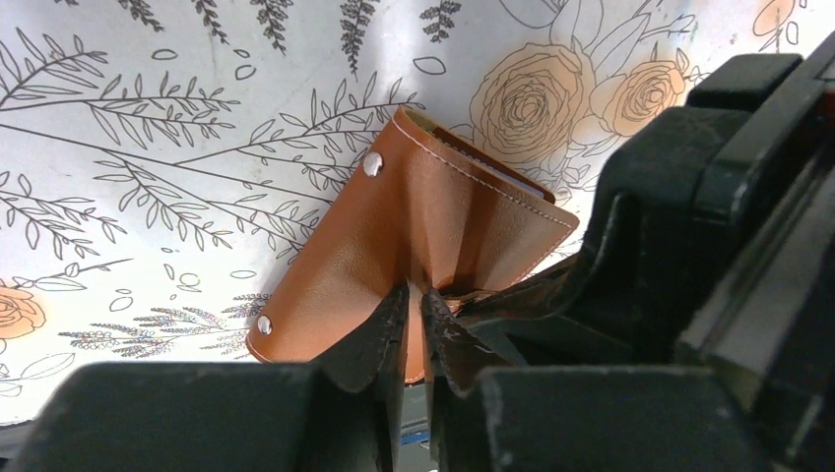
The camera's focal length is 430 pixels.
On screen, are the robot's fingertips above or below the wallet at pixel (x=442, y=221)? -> below
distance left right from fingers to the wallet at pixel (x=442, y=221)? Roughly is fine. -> right: 1 cm
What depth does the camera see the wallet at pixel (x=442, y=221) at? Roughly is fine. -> 13 cm
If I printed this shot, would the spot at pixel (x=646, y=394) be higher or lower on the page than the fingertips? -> lower
